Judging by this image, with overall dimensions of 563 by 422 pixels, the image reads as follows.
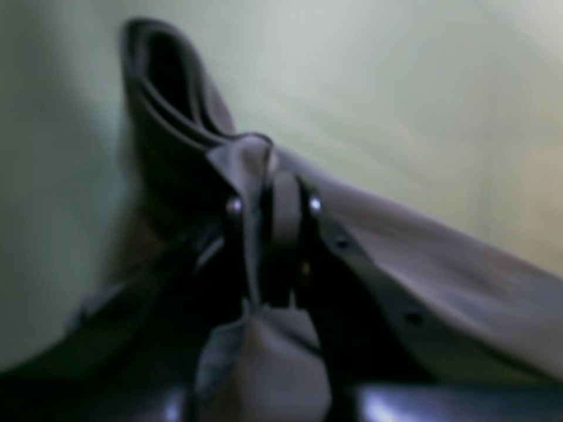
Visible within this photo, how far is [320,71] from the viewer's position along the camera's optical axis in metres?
0.242

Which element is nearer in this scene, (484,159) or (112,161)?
(112,161)

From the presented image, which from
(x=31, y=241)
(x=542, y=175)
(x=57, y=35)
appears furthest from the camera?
(x=542, y=175)

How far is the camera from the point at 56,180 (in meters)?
0.169

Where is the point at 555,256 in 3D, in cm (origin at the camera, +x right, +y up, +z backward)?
(21.6, -3.6, -26.1)

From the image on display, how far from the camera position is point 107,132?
18.4 centimetres

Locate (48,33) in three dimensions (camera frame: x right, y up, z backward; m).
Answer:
(-0.146, 0.111, -0.190)

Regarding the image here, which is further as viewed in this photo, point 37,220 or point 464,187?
point 464,187

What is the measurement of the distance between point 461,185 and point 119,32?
268mm

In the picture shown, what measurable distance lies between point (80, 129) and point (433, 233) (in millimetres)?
233

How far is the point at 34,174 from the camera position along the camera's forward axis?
167 millimetres

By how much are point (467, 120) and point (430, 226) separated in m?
0.112

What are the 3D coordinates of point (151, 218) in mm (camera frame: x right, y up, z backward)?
(-72, -4, -174)

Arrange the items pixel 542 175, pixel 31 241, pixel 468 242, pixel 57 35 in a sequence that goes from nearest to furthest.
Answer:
pixel 31 241
pixel 57 35
pixel 468 242
pixel 542 175

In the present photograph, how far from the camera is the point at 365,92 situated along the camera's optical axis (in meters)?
0.249

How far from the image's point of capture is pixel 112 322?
5.9cm

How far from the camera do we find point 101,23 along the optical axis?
0.203 metres

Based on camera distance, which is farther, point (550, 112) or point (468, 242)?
point (550, 112)

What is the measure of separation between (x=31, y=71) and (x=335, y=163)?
197mm

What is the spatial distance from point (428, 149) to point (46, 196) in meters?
0.258

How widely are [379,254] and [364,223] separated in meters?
0.022

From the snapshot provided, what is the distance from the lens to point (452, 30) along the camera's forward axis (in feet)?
0.980

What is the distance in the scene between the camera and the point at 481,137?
272 millimetres
